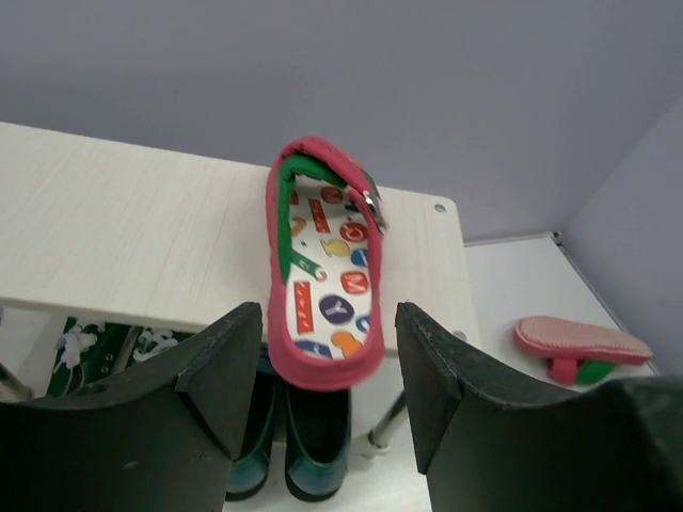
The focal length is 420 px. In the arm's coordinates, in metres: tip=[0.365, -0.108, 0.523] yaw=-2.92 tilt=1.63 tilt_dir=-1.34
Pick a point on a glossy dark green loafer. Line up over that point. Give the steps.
Glossy dark green loafer: pixel (318, 416)
Spot straight below the gripper: (292, 456)
Error right in the picture ≈ 0.037 m
Error up in the picture ≈ 0.111 m
Picture right, in the arm's axes = (cos(yaw), sin(yaw)) = (cos(-2.92), sin(-2.92)) = (-0.976, -0.220)
Picture up, in the arm's axes = (-sin(yaw), cos(yaw)) = (0.220, -0.976)
Move = error right × picture right + error up × picture up = 0.037 × (-0.976, -0.220) + 0.111 × (0.220, -0.976) = (-0.012, -0.116) m
New position = tip + move = (0.365, -0.108) + (-0.012, -0.116) = (0.353, -0.224) m
Length of the move = √((-0.012)² + (-0.116)²) = 0.117 m
Already lined up (within 0.02 m)? 0.117 ≥ 0.02, so no
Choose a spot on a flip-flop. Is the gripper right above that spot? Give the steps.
Flip-flop: pixel (326, 221)
Spot straight below the gripper: (292, 456)
Error right in the picture ≈ 0.010 m
Error up in the picture ≈ 0.182 m
Picture right, in the arm's axes = (cos(yaw), sin(yaw)) = (cos(-2.92), sin(-2.92)) = (-0.976, -0.220)
Picture up, in the arm's axes = (-sin(yaw), cos(yaw)) = (0.220, -0.976)
Move = error right × picture right + error up × picture up = 0.010 × (-0.976, -0.220) + 0.182 × (0.220, -0.976) = (0.030, -0.180) m
New position = tip + move = (0.365, -0.108) + (0.030, -0.180) = (0.395, -0.288) m
Length of the move = √(0.030² + (-0.180)²) = 0.182 m
Lined up (within 0.02 m)? 0.182 ≥ 0.02, so no
